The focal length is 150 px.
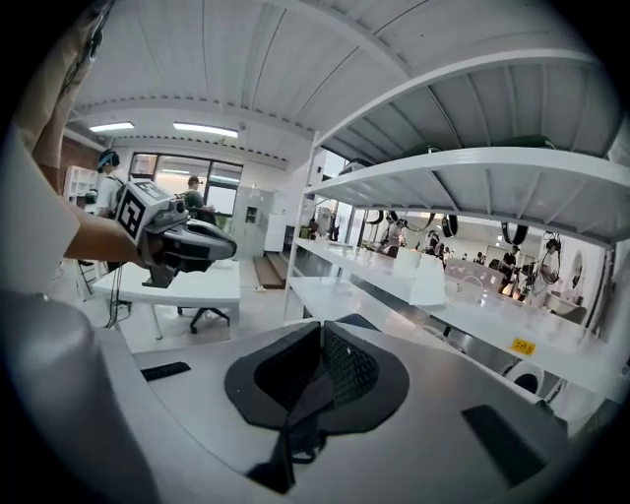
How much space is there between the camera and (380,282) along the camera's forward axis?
0.505 m

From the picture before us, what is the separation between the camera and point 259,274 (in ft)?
9.104

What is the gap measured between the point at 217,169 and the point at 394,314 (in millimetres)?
5196

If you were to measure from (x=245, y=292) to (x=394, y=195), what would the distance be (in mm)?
2358

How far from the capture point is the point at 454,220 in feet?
2.473

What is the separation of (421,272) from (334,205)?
5226mm

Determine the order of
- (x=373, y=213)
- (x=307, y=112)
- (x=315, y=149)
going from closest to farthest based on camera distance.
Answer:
(x=315, y=149), (x=307, y=112), (x=373, y=213)

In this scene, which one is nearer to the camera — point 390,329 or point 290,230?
point 390,329

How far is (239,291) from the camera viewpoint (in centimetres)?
73.5

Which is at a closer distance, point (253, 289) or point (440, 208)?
point (440, 208)

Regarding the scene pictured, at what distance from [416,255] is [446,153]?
39.3cm

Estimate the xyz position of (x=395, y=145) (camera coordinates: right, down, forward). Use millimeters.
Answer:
(547, -783, 909)

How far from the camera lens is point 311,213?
4876 mm

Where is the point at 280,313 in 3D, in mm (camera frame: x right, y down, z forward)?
(-564, 862, 1897)

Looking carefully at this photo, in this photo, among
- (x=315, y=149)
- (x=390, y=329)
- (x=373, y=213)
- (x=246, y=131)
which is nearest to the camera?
(x=390, y=329)

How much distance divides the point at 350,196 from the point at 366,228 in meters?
5.625

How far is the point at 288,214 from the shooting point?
4497 millimetres

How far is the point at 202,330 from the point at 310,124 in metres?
3.365

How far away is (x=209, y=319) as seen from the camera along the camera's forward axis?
52.53 inches

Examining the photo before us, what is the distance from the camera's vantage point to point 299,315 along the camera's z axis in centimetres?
192.1

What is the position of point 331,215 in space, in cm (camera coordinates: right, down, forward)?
(33.1, -120.1, 500.6)

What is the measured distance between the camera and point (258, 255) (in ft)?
12.946

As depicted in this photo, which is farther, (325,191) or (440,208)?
(325,191)
